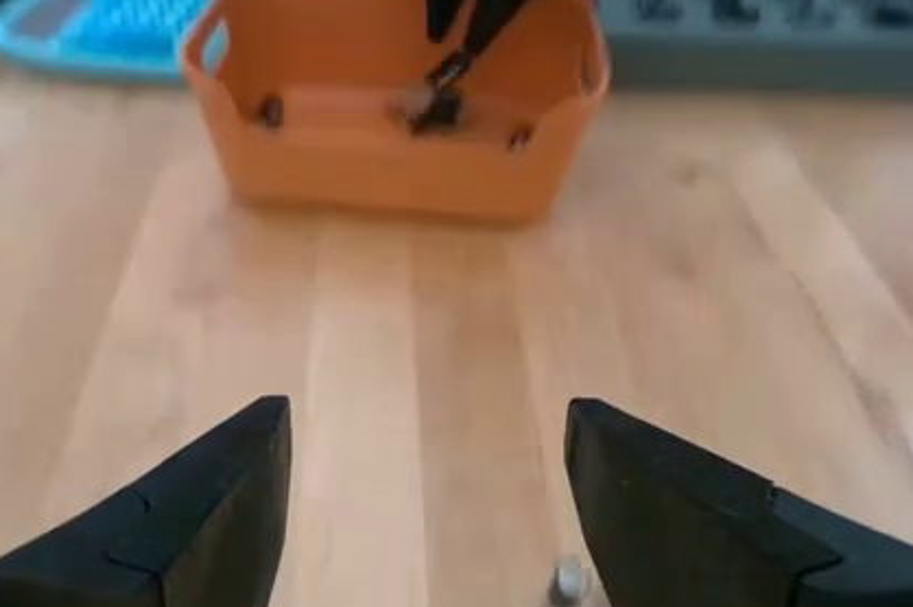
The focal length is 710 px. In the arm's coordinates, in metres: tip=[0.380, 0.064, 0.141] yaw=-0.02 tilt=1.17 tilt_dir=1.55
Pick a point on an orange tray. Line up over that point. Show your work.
Orange tray: pixel (396, 90)
Spot straight below the gripper: below the image
Gap right in the image: about -0.001 m
Gap up in the image: about 0.337 m
Image right, in the arm's axes = (cos(yaw), sin(yaw)) = (cos(-0.02), sin(-0.02)) = (1.000, -0.020)
Image up, in the arm's axes = (-sin(yaw), cos(yaw)) = (0.020, 1.000)
Move = gap right * image right + gap up * image up = -0.001 * (1.000, -0.020) + 0.337 * (0.020, 1.000) = (0.006, 0.337) m
New position = tip + move = (0.380, 0.064) + (0.006, 0.337) = (0.386, 0.401) m
Distance to move = sqrt(0.006^2 + 0.337^2) = 0.337 m
Already lined up (within 0.02 m)? 0.337 >= 0.02, so no
